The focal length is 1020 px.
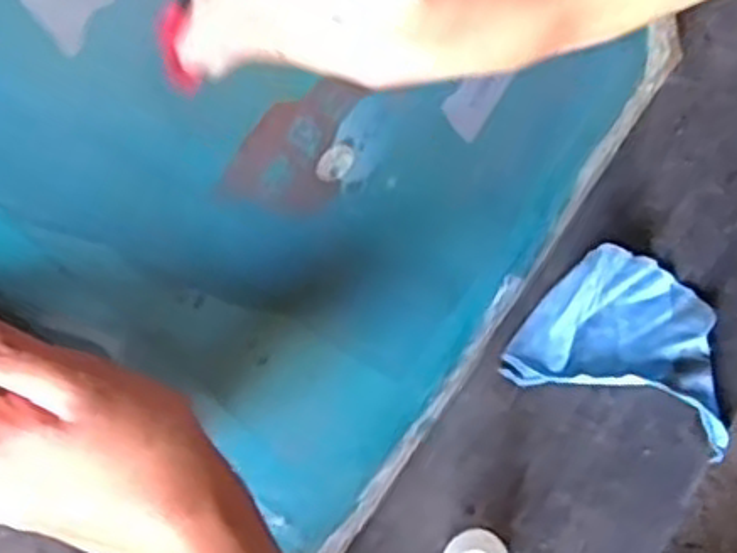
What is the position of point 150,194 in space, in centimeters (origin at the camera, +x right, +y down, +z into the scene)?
(-6.6, -2.5, 30.9)

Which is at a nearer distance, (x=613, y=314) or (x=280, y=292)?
(x=280, y=292)

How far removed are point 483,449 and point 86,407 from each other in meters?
0.26

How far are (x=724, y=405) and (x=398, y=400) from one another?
0.17 m

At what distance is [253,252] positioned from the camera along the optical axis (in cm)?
35.2

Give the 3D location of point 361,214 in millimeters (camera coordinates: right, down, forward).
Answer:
(-3, -23, 388)

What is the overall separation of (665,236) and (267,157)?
27.3 centimetres

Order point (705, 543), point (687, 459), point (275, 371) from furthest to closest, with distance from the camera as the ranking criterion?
point (705, 543)
point (687, 459)
point (275, 371)

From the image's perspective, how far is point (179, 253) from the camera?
0.33 m

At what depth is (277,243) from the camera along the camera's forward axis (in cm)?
36.0

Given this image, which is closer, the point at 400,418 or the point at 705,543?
the point at 400,418

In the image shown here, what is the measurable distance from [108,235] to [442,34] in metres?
0.11

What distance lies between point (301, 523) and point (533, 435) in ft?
0.44

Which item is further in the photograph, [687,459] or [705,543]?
[705,543]

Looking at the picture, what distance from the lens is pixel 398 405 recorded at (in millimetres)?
463

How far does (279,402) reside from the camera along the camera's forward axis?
39.1cm

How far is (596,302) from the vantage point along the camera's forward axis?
0.52 metres

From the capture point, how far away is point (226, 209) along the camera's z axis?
1.099 feet

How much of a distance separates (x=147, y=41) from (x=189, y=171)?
4.5 centimetres

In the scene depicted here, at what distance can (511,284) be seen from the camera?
503mm

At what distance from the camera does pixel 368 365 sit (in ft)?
1.42

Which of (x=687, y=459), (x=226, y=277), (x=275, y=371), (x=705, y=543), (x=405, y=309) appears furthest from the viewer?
(x=705, y=543)

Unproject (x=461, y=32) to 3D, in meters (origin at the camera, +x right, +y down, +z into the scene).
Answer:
(0.025, -0.066, 0.278)
